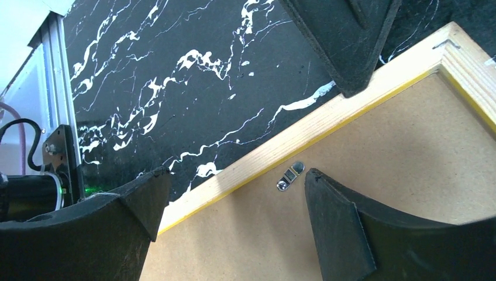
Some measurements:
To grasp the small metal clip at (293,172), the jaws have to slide right.
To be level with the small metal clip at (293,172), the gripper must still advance 6 mm.
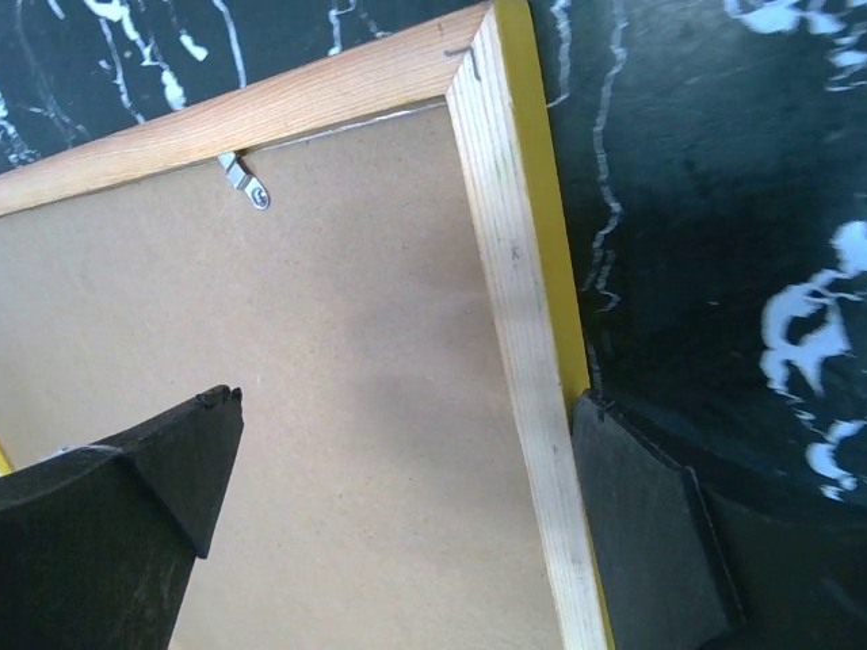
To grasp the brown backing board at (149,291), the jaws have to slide left.
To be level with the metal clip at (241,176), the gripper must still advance 74 mm.
